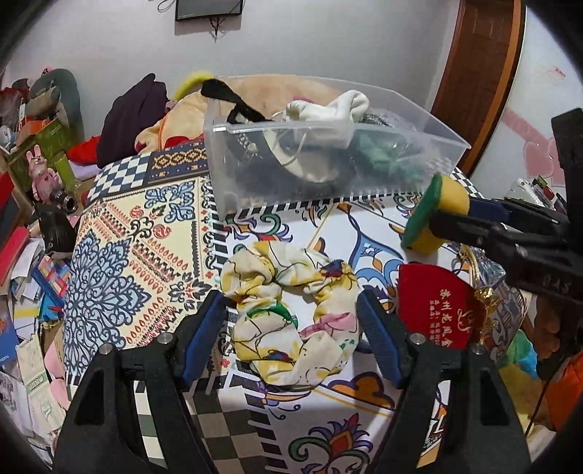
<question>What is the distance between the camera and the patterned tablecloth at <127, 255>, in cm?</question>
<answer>13.9 centimetres</answer>
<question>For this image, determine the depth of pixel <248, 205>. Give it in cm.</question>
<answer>17.2 centimetres</answer>
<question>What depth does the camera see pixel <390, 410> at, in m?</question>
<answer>0.092 metres</answer>
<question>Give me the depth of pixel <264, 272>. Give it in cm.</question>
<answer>12.4 centimetres</answer>
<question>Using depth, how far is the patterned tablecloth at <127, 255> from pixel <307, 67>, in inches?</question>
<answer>65.4 inches</answer>
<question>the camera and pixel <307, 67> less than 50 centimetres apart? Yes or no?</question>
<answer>no</answer>
